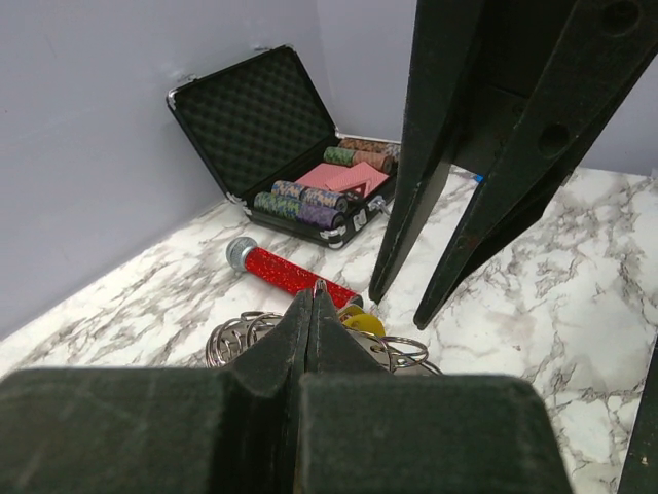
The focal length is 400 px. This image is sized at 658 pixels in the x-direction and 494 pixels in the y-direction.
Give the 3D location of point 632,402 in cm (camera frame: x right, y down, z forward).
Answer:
(26.8, 13.4, 35.5)

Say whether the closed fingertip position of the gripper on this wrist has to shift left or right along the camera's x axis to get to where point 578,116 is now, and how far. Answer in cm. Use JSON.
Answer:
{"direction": "right", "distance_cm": 7.4}

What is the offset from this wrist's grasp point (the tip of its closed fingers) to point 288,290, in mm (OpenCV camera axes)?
(-50, 32, 380)

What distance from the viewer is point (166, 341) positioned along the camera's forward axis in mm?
520

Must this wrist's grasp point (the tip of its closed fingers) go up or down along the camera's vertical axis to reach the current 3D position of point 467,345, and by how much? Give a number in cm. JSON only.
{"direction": "down", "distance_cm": 8.2}

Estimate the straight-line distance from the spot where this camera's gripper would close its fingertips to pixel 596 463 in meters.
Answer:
0.320

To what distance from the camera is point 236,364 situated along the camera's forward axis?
8.2 centimetres

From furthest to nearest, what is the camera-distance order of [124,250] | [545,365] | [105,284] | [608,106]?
1. [124,250]
2. [105,284]
3. [545,365]
4. [608,106]

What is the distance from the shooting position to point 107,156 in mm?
630

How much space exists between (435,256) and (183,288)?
1.217 feet

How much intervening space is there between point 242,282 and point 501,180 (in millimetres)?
500

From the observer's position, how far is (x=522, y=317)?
1.473ft

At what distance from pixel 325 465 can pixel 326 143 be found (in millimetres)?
840

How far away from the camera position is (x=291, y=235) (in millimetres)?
660

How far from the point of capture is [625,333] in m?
0.410

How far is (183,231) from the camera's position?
29.07 inches

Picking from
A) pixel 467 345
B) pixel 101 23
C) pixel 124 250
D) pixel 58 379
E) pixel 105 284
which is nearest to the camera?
pixel 58 379

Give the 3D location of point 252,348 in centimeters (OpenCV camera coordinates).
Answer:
(-1.8, 2.2, 9.2)

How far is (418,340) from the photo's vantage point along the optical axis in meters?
0.451

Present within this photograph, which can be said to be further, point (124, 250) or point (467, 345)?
point (124, 250)

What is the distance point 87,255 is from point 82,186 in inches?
4.47

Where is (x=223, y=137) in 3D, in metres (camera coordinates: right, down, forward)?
(-0.188, -0.199, 0.698)

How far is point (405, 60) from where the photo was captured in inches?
31.80

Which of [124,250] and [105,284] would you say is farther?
[124,250]

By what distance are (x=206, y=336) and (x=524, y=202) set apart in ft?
1.501

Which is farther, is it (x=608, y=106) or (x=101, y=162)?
(x=101, y=162)

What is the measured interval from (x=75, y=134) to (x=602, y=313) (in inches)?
28.76
